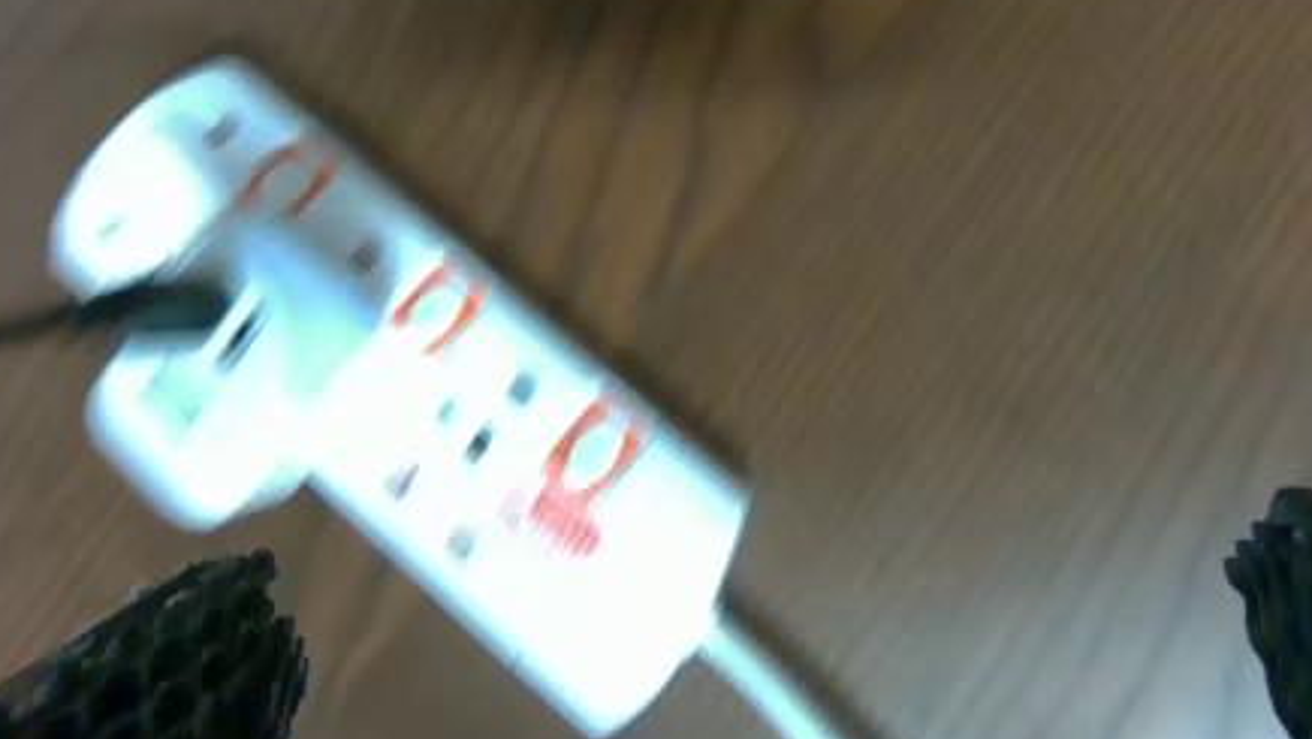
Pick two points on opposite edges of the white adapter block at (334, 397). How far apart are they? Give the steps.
True size: about 20.5 cm
Edges: (74, 181), (668, 675)
Size in the image = sqrt((668 - 74)^2 + (675 - 181)^2) = 773 px
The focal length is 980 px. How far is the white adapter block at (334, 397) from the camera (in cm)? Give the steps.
Depth = focal length * true size / size in the image = 980 * 20.5 / 773 = 26.0 cm
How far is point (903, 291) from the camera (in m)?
0.252
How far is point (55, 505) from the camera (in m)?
0.292
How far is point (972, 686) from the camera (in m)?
0.244
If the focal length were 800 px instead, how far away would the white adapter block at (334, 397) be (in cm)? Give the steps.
Depth = focal length * true size / size in the image = 800 * 20.5 / 773 = 21.2 cm
